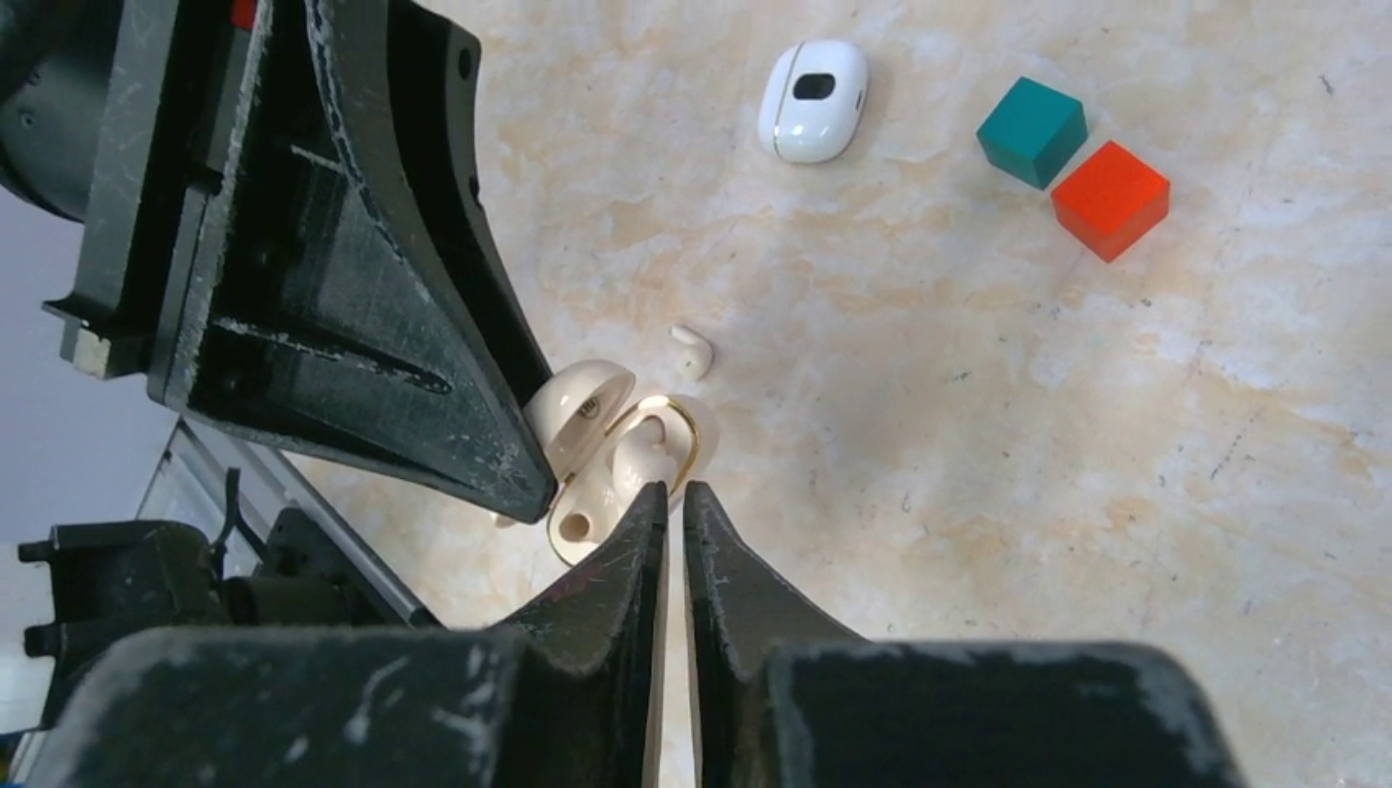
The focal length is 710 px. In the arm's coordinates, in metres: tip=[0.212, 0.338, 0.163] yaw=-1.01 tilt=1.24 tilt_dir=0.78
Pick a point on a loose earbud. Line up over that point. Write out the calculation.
Loose earbud: at (690, 348)
Spot straight below the gripper: (894, 553)
Gap right in the picture ≈ -0.084 m
Gap up in the picture ≈ 0.097 m
Picture right, in the arm's axes = (cos(yaw), sin(yaw)) = (cos(-1.01), sin(-1.01)) = (0.532, -0.847)
Picture up, in the arm's axes = (-sin(yaw), cos(yaw)) = (0.847, 0.532)
Move = gap right · picture right + gap up · picture up = -0.084 · (0.532, -0.847) + 0.097 · (0.847, 0.532) = (0.037, 0.123) m
Target = tip + move = (0.212, 0.338) + (0.037, 0.123) = (0.249, 0.461) m
Distance to move = √(0.037² + 0.123²) = 0.128 m
Lined up to begin with (within 0.02 m)? 0.128 ≥ 0.02, so no
